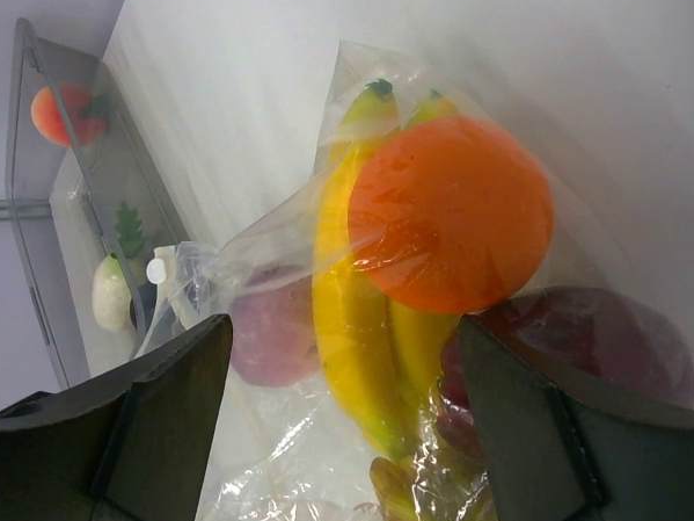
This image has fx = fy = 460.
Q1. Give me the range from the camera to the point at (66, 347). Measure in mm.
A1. 632 millimeters

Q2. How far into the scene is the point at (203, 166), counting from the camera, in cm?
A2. 42.9 centimeters

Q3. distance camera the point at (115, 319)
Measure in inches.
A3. 21.3 inches

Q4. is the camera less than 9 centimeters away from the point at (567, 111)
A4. nope

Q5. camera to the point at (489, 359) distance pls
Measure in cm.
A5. 11.7 centimeters

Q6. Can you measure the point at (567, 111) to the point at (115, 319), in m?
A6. 0.525 meters

